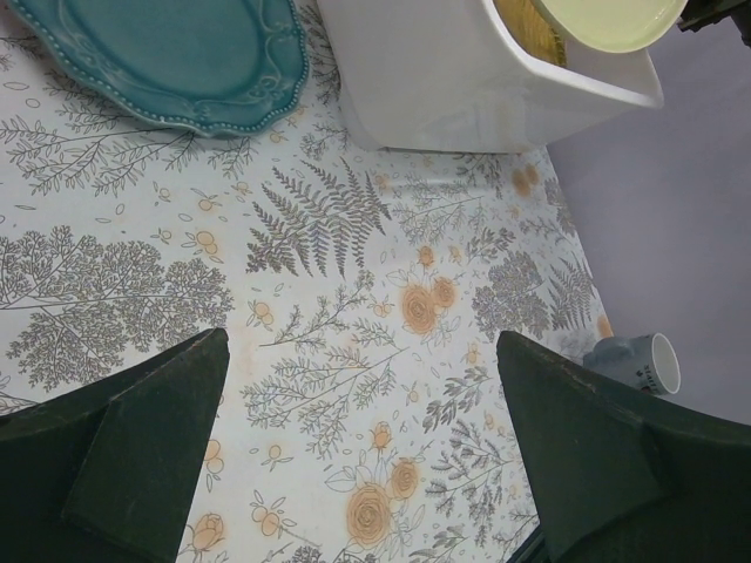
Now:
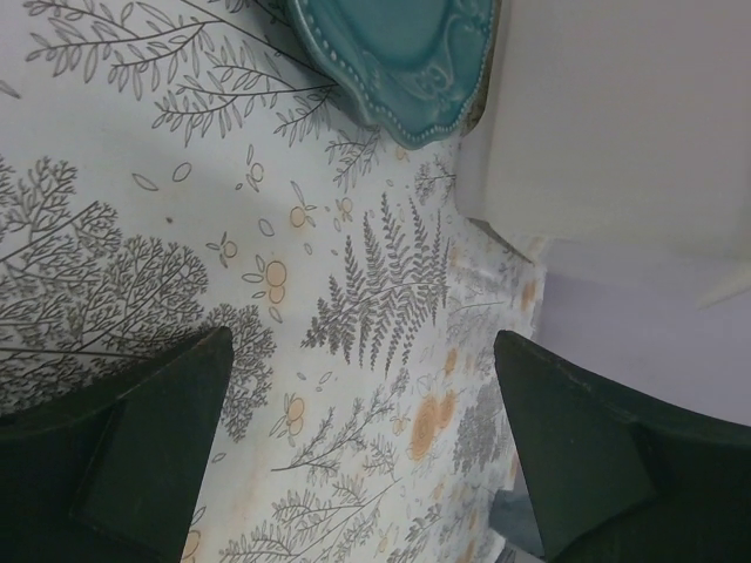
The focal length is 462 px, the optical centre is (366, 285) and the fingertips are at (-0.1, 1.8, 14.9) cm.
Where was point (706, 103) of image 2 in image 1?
out of view
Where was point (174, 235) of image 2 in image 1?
[129, 237]
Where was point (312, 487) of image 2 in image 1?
[304, 355]
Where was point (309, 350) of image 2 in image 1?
[254, 273]
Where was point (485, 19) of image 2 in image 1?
[292, 26]
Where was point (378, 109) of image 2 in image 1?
[212, 126]
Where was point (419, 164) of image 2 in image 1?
[300, 137]
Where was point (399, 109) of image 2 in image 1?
[232, 118]
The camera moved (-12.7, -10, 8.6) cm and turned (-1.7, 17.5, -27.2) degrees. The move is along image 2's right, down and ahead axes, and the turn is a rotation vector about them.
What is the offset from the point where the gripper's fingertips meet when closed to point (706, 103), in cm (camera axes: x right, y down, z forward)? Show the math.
In image 1: out of view, so can't triangulate
Depth: about 22.3 cm
Right of the camera: about 16.7 cm
Down from the camera: about -8.9 cm
Offset = (right, down, depth) - fingertips = (16.7, -8.9, 22.3) - (-0.1, 1.8, 14.9) = (16.8, -10.7, 7.4) cm
Between the fingers? no
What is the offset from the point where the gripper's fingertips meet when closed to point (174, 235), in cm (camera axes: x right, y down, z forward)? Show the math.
In image 1: (129, 237)
Lens distortion: small
Corrected for the turn = (129, 237) rotated by (1.7, -17.5, 27.2) degrees = (-17, 45)
Disparity in x = -17 - 174 = -191 px
Pixels from centre = -17 - 366 = -383 px
Depth = (focal length * move right - pixels from centre * move ahead) / disparity = (462 * (-12.7) - (-383) * 8.6) / (-191) = (-5867.4 - (-3293.8)) / (-191) = -2573.6 / (-191) = 13.5 cm
Right of the camera = (x - centre x) * depth / focal length = (174 - 366) * 13.5 / 462 = -5.6 cm
Down from the camera = (y - centre y) * depth / focal length = (235 - 285) * 13.5 / 462 = -1.5 cm
Offset = (right, down, depth) - fingertips = (-5.6, -1.5, 13.5) - (-0.1, 1.8, 14.9) = (-5.5, -3.3, -1.4) cm
Between the fingers? no
